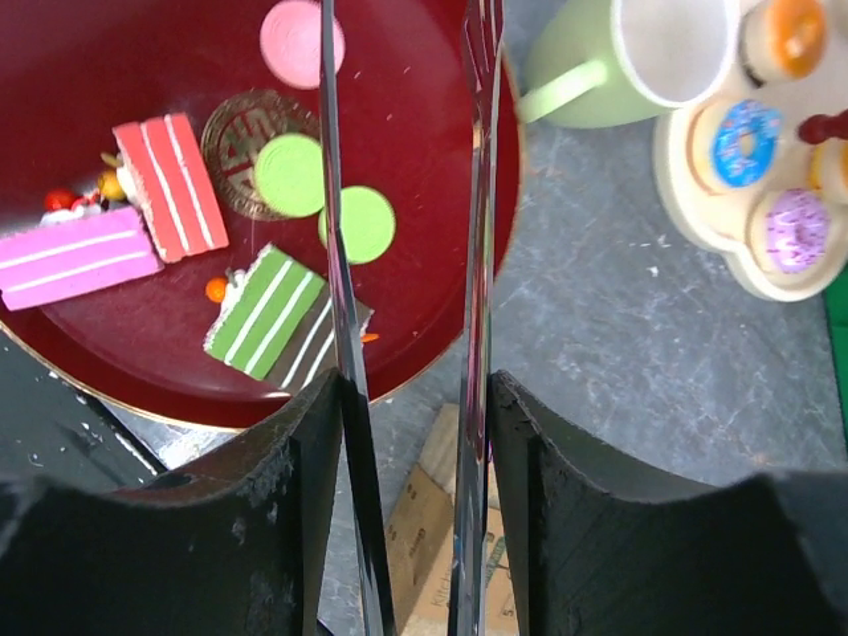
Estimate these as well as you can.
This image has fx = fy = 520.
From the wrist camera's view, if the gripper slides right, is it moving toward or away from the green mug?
toward

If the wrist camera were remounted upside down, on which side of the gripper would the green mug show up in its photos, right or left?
left

